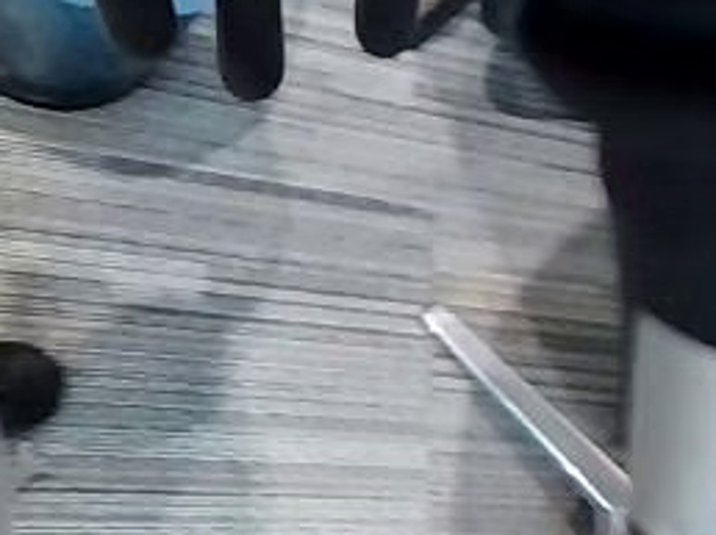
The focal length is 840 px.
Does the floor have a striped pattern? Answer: Yes, it does.
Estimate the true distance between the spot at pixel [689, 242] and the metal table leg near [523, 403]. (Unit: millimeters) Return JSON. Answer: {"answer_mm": 583}
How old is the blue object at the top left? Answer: The photo can't show how old the blue object is, so I can't tell.
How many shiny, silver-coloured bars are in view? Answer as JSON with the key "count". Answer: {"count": 1}
